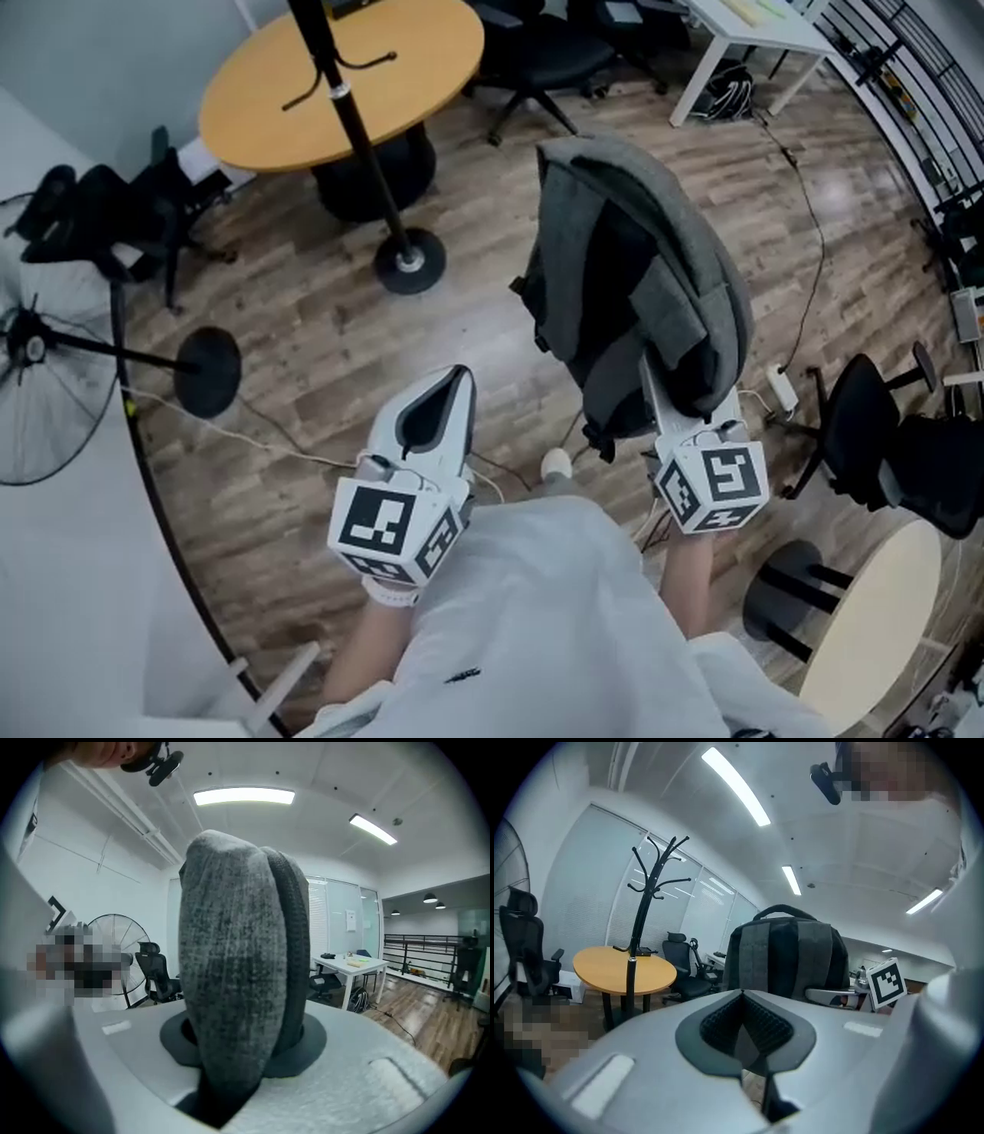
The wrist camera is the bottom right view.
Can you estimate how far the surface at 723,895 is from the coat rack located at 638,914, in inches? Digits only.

82

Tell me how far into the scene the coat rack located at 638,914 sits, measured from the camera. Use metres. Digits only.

0.47

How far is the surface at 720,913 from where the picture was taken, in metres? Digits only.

2.47

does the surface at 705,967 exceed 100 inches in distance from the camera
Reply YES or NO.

NO

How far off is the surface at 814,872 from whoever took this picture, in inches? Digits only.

106

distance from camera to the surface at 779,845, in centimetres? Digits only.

214

